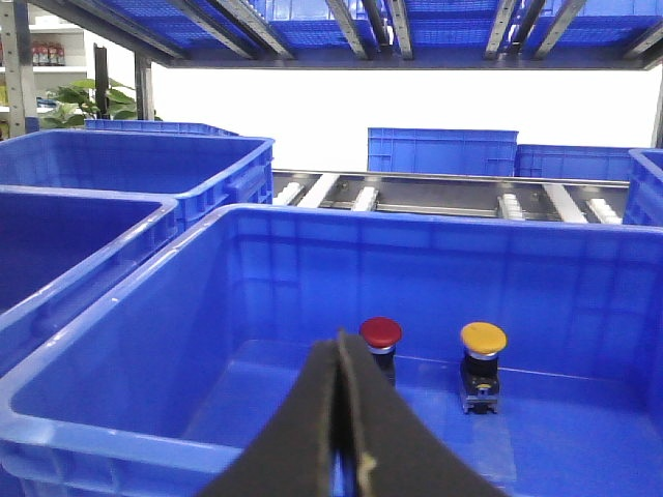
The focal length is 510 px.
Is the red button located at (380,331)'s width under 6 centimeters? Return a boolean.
true

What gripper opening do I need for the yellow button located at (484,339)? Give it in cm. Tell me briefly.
3.8 centimeters, roughly.

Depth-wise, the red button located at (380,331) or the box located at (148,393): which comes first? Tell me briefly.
The closer one is the box.

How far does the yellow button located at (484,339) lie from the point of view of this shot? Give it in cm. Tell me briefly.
44.4 centimeters, roughly.

